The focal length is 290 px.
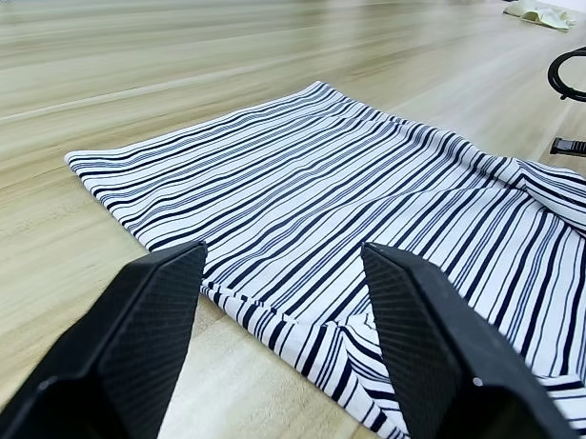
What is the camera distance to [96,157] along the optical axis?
0.789ft

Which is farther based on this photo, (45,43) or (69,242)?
(45,43)

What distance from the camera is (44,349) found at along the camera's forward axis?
133mm

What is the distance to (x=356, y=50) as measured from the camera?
56.6 cm

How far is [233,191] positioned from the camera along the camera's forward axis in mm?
229

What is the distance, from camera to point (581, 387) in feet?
0.47

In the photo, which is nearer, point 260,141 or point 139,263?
point 139,263

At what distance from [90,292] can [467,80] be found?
614 millimetres

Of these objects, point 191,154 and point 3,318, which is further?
point 191,154

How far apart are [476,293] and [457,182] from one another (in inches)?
5.06

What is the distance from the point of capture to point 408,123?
339 millimetres

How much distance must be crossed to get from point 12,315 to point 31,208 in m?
0.09

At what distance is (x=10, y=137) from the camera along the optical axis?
25.2 centimetres

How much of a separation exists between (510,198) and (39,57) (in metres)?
0.58

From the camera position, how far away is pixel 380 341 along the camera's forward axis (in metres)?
0.08

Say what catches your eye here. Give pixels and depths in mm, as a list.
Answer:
- striped cloth (366, 209): 232 mm

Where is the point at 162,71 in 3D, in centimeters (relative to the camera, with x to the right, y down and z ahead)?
(-17.1, -19.3, 39.1)

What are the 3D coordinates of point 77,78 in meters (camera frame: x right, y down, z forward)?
(-0.255, -0.167, 0.350)
